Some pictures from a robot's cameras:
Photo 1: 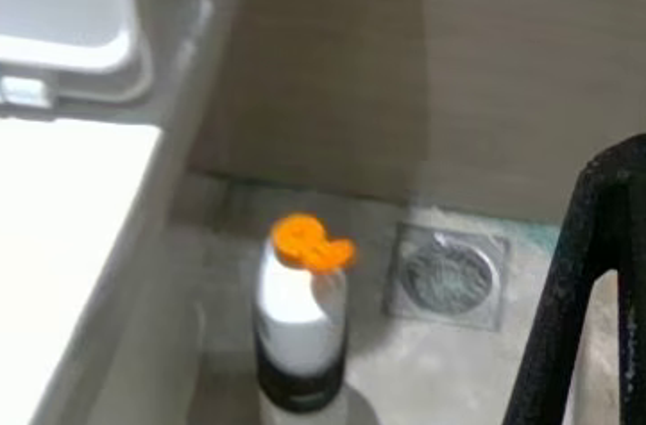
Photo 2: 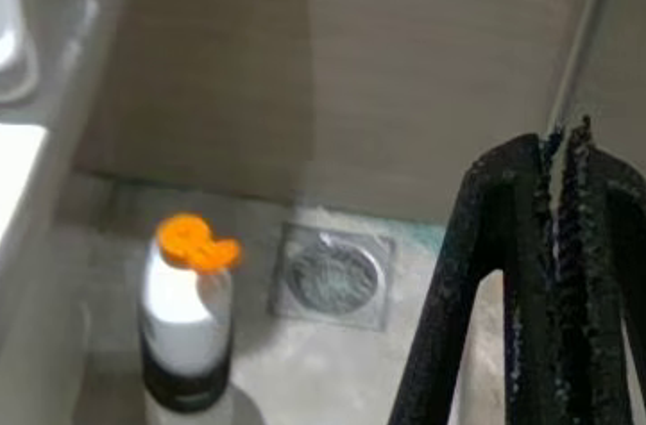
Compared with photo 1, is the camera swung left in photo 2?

no

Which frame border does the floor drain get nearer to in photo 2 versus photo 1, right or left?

left

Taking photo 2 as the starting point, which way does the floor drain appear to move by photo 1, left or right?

right

